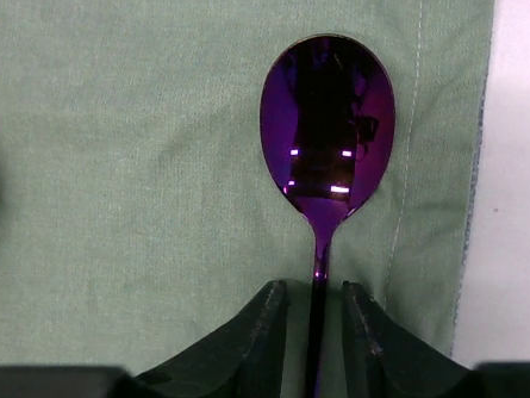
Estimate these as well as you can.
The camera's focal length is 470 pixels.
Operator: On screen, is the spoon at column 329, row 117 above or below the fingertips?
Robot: In the image, the spoon at column 329, row 117 is above the fingertips.
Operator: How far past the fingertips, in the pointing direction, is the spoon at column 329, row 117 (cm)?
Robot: Something like 2.6 centimeters.
